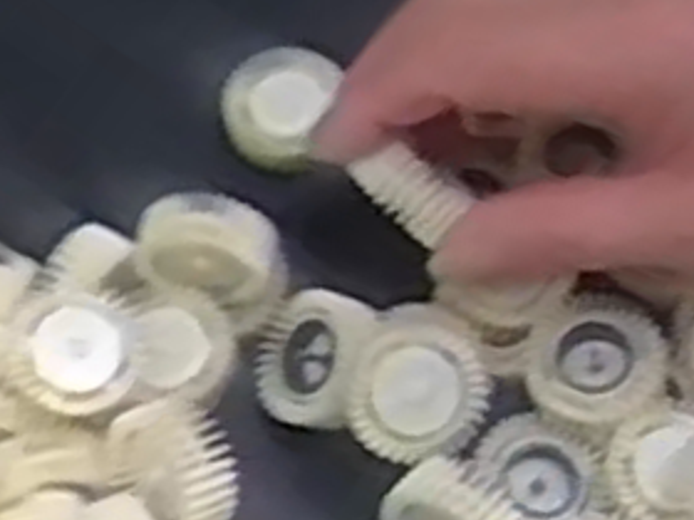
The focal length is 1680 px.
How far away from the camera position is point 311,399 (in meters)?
0.385

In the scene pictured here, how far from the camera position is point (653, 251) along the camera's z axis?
0.353m

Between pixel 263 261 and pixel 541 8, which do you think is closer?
pixel 541 8

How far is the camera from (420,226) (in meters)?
0.370

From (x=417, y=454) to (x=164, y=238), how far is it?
0.249 ft

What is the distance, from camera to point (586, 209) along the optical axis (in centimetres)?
35.5

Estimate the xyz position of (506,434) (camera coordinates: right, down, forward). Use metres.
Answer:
(0.036, 0.040, 0.385)

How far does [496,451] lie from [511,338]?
26 mm

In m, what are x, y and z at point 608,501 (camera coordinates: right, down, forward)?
(0.057, 0.053, 0.374)

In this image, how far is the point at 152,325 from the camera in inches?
15.14

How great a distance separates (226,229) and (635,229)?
9.2cm

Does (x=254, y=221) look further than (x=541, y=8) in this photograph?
Yes

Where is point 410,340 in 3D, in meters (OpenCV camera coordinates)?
(0.014, 0.018, 0.370)

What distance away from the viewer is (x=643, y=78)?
1.097 feet

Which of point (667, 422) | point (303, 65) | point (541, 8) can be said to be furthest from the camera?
point (303, 65)

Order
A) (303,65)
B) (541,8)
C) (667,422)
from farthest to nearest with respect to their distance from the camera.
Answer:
(303,65), (667,422), (541,8)

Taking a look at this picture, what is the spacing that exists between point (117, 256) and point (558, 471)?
0.113 metres

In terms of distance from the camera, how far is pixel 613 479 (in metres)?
0.376

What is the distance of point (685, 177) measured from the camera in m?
0.344

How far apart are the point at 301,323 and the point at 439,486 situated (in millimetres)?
51

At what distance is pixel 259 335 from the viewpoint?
393 millimetres

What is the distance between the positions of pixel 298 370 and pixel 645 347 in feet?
0.260
